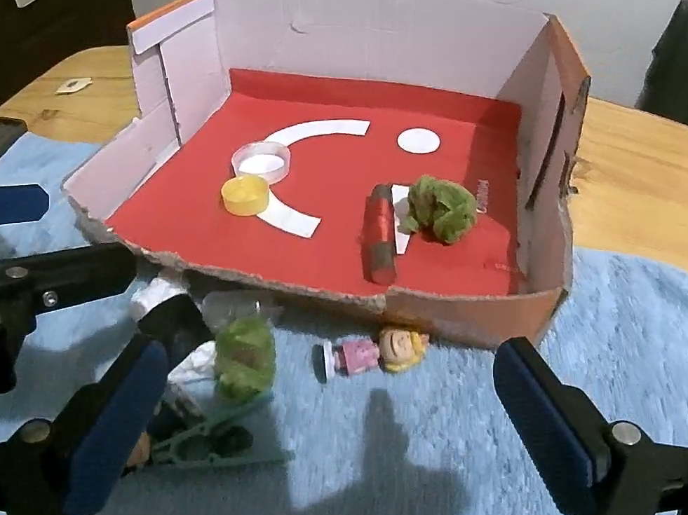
Input: A list of the two items meant to run from left to right was accidentally written right to left. Which item heads that mistaken list, the yellow cup or the green plush toy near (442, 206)?
Output: The green plush toy
Input: To bring the green plush toy into the middle of the view after focusing on the yellow cup, should I tell the operator to pan right or left?
Output: Right
